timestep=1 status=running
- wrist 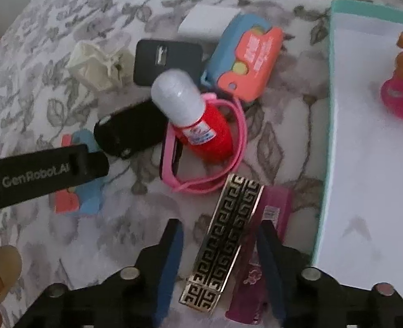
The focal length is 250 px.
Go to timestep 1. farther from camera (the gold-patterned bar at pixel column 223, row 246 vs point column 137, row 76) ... point column 137, row 76
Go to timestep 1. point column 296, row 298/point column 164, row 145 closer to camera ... point column 296, row 298
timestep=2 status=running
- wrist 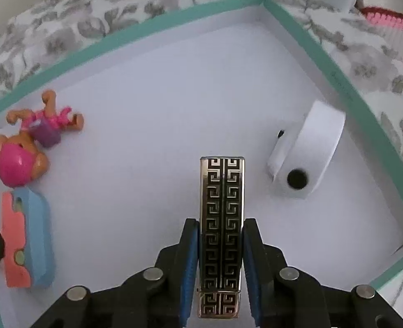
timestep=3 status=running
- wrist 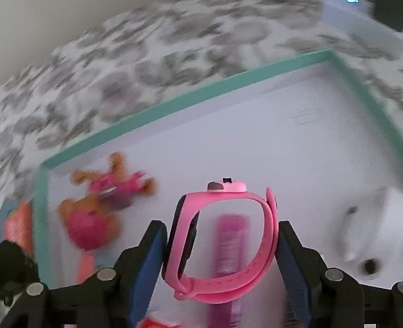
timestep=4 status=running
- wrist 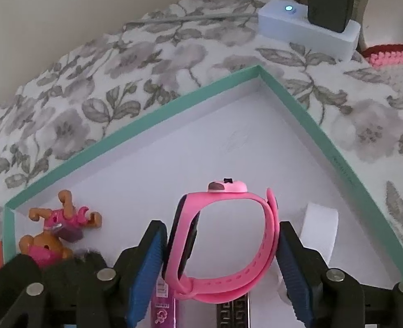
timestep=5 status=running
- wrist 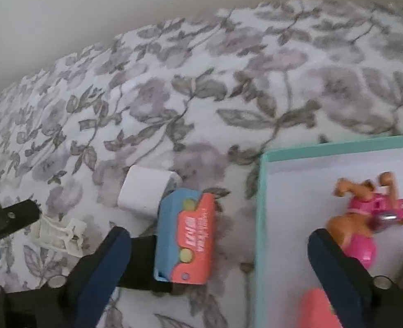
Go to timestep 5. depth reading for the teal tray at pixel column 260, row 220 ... 15.8 centimeters
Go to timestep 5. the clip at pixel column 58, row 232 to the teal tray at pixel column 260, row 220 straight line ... 18.0 centimeters
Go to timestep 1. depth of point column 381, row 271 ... 10.9 centimeters
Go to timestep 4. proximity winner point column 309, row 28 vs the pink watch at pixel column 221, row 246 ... the pink watch at pixel column 221, row 246
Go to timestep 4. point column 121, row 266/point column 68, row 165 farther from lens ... point column 68, row 165
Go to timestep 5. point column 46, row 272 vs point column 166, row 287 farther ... point column 46, row 272
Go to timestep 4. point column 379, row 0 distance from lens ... 18.5 centimeters
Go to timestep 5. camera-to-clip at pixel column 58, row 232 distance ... 20.4 centimeters
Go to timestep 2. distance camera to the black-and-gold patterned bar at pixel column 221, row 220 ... 10.9 centimeters
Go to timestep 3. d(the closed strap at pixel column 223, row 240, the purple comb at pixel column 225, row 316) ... 5.1 centimeters
